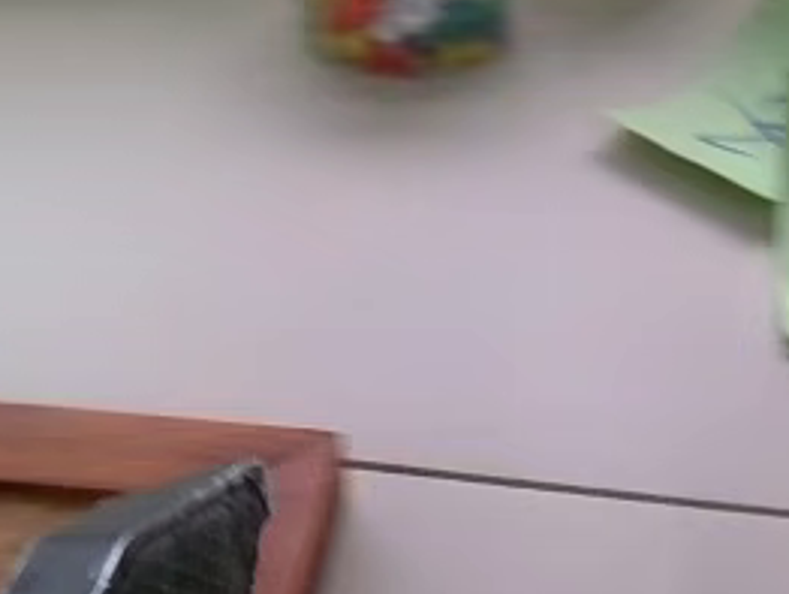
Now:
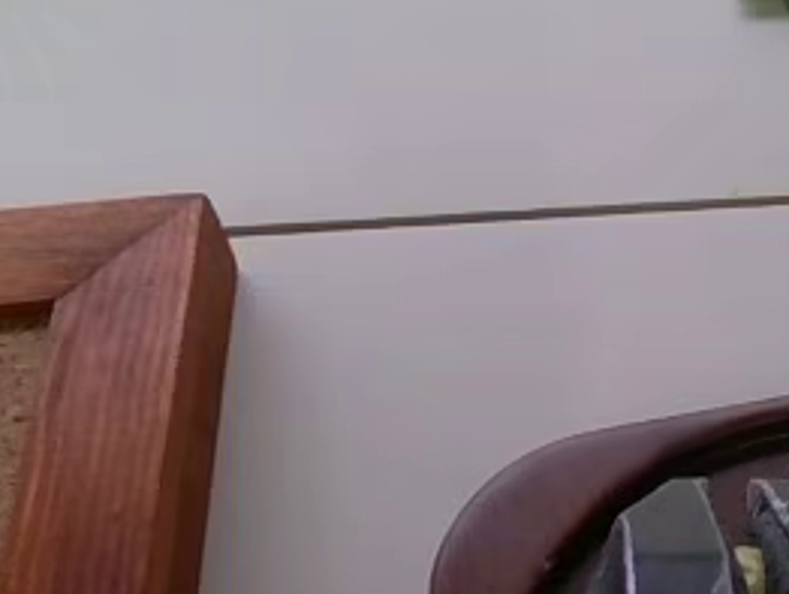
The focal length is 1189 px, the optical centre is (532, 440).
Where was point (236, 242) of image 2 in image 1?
[346, 473]
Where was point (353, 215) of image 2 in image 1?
[447, 468]
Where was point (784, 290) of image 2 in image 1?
out of view
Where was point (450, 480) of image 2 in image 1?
out of view
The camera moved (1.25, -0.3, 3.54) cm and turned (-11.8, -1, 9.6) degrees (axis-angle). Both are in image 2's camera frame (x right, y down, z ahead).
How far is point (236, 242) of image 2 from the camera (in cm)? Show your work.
Match in image 1: (346, 473)
Lens distortion: small
Without the rotation = (346, 473) rotated by (11.8, 1, -9.6) degrees = (352, 257)
Shift in x = 352 - 236 = 116 px
Pixels from centre = 352 - 532 = -180 px
Depth = (focal length * move right - pixels from centre * move ahead) / shift = (1189 * 1.25 - (-180) * 3.54) / 116 = (1486.25 - (-637.2)) / 116 = 2123.45 / 116 = 18.3 cm
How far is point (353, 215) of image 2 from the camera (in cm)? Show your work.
Match in image 1: (447, 468)
Lens distortion: small
Without the rotation = (447, 468) rotated by (11.8, 1, -9.6) degrees = (452, 234)
Shift in x = 452 - 353 = 99 px
Pixels from centre = 452 - 532 = -80 px
Depth = (focal length * move right - pixels from centre * move ahead) / shift = (1189 * 1.25 - (-80) * 3.54) / 99 = (1486.25 - (-283.2)) / 99 = 1769.45 / 99 = 17.9 cm
